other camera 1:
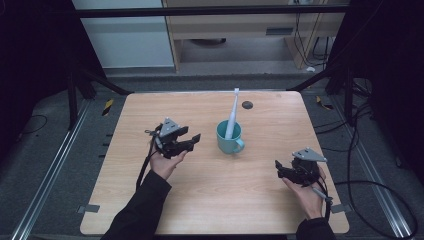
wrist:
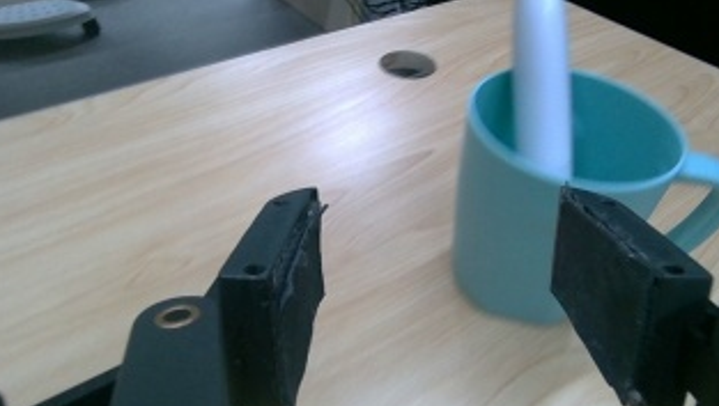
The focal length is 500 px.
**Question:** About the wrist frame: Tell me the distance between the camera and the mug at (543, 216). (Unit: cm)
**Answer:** Approximately 19.8 cm.

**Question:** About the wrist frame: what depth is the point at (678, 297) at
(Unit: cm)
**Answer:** Around 6.7 cm.

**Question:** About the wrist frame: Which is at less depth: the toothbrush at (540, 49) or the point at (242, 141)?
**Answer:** That would be the toothbrush at (540, 49).

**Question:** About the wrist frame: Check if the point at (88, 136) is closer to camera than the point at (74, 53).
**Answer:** yes

